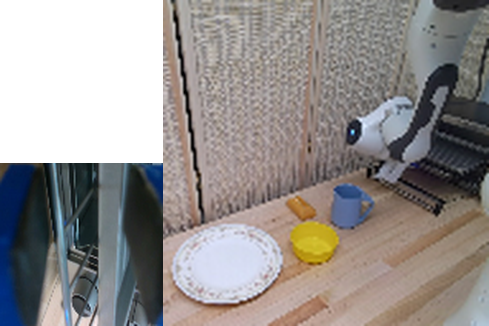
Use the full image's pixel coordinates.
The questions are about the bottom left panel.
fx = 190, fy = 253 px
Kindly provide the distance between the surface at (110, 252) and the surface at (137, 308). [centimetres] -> ~14.1 cm
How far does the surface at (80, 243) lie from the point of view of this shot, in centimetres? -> ~24.7 cm
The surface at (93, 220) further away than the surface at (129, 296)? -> yep
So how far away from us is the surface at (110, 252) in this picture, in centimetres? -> ~10.3 cm
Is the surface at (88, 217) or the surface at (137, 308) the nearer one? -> the surface at (137, 308)
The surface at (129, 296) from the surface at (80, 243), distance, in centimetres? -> ~8.6 cm
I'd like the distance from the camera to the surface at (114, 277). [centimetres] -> ~10.9 cm
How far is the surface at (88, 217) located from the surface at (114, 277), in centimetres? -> ~16.1 cm
